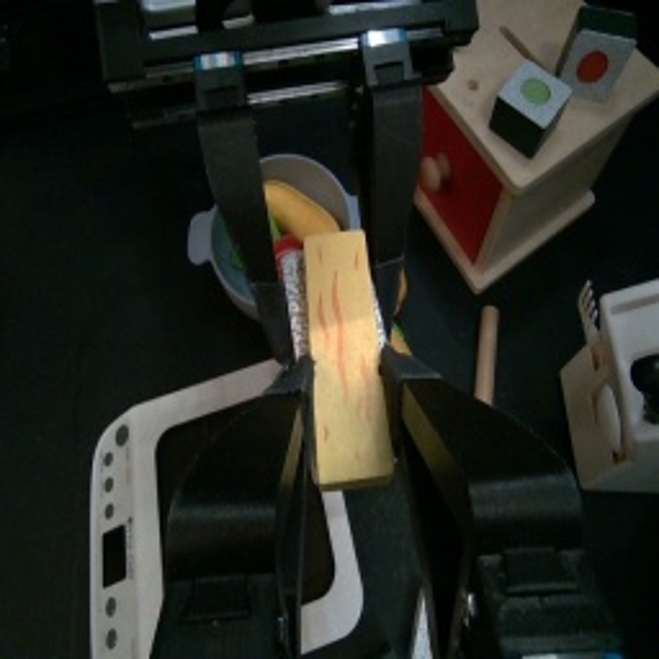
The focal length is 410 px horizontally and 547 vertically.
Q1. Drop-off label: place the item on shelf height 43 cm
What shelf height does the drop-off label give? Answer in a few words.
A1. 43 cm

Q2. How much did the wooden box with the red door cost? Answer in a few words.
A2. Can't tell from the photo

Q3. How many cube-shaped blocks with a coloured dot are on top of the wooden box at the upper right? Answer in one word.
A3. Two

Q4. Does the spot near (299, 214) fall at a range of less than 6 in from the camera? Write 1 for yes and 0 for no.
A4. 0

Q5. Is pixel (451, 238) set back farther from the camera than pixel (19, 27)? Write 1 for yes and 0 for no.
A5. 0

Q6. As seen in the photo, which lies farther from the camera: pixel (534, 312) or pixel (619, 552)?
A6. The more distant is pixel (534, 312).

Q7. How far is it from pixel (451, 238) over to the spot near (299, 214)? A rough figure will do.
A7. approx 5 in

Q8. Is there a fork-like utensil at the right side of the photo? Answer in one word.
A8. Yes

